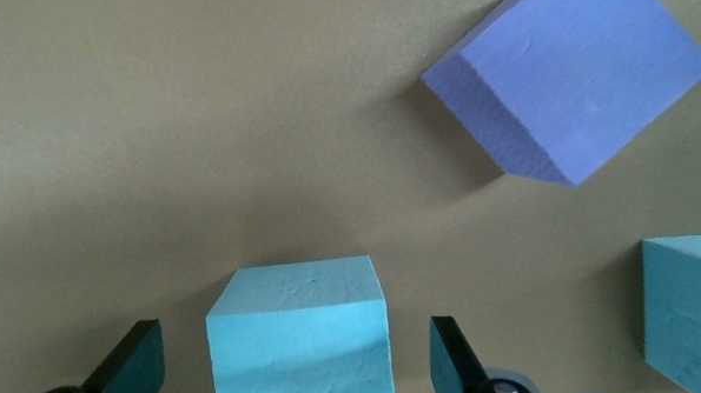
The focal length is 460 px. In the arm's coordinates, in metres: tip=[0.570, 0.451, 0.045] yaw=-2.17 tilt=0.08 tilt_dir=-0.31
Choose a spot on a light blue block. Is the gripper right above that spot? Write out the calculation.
Light blue block: pixel (302, 358)
Spot straight below the gripper: (296, 325)
Error right in the picture ≈ 0.002 m
Error up in the picture ≈ -0.003 m
Picture right, in the arm's axes = (cos(yaw), sin(yaw)) = (cos(-2.17), sin(-2.17)) = (-0.564, -0.826)
Picture up, in the arm's axes = (-sin(yaw), cos(yaw)) = (0.826, -0.564)
Move = error right · picture right + error up · picture up = 0.002 · (-0.564, -0.826) + (-0.003) · (0.826, -0.564) = (-0.004, 0.000) m
New position = tip + move = (0.570, 0.451) + (-0.004, 0.000) = (0.566, 0.451) m
Distance to move = √((-0.004)² + 0.000²) = 0.004 m
Lined up (within 0.02 m)? 0.004 < 0.02, so yes
